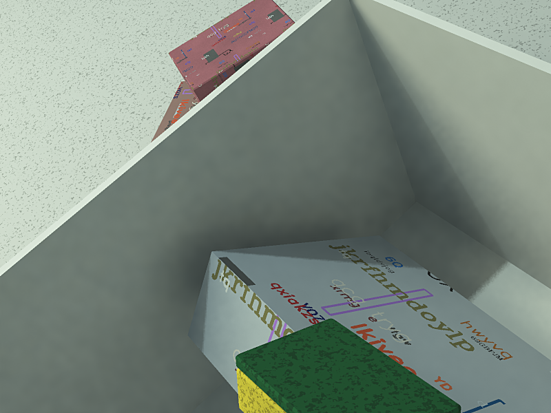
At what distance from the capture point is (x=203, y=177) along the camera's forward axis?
443 millimetres

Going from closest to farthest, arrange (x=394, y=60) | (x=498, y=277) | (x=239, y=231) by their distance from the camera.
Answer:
(x=394, y=60), (x=239, y=231), (x=498, y=277)

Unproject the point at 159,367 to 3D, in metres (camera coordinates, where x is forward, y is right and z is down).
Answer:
(0.503, -0.081, 0.113)

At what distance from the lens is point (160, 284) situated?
0.464m

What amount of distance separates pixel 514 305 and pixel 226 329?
21.6 cm

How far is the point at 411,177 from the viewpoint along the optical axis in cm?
56.7

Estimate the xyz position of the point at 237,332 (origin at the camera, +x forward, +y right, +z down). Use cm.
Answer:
(41.9, -2.2, 7.3)

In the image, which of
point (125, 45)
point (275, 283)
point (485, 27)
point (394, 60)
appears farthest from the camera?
point (125, 45)

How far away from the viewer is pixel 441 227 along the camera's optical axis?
572mm

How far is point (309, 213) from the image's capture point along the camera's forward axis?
1.707 feet

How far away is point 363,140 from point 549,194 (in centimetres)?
14.3

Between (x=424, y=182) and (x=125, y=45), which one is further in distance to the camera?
(x=125, y=45)

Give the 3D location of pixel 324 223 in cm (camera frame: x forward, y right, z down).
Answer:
(53.6, 3.7, 1.3)

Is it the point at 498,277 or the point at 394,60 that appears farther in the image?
the point at 498,277

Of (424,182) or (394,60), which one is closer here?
(394,60)

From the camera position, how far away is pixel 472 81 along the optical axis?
39.8 cm

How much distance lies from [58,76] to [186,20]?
0.596 ft

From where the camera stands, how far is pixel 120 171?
407mm

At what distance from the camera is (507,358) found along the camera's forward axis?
1.380 feet

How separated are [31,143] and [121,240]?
0.473 m

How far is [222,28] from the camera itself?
562mm

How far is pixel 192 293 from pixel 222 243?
1.60 inches

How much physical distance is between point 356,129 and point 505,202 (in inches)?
4.43
